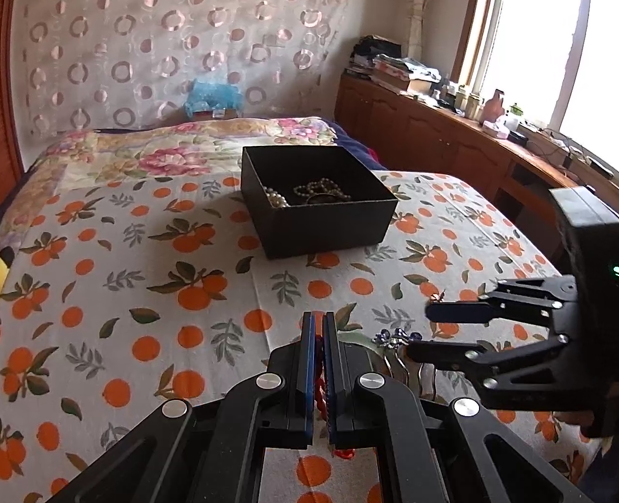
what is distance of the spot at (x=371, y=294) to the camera 26 cm
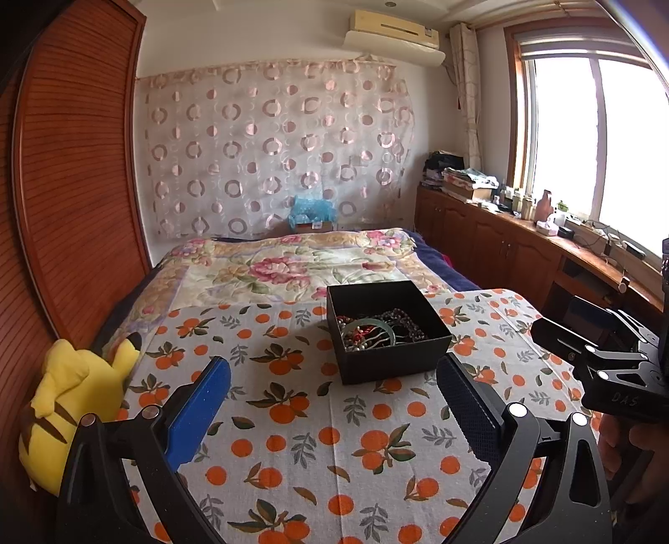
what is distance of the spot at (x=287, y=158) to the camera 185 cm
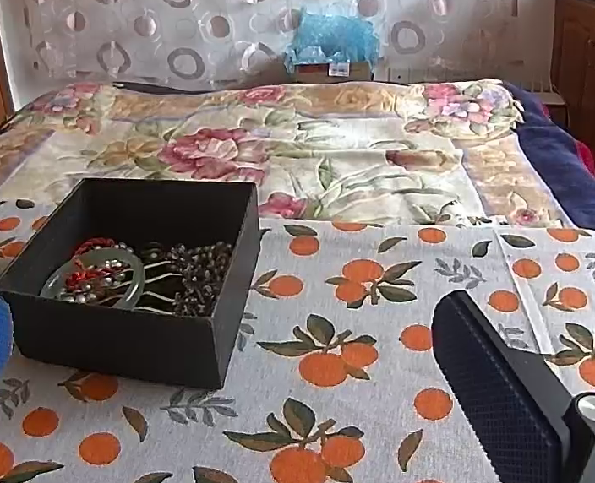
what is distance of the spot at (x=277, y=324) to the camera 31 cm
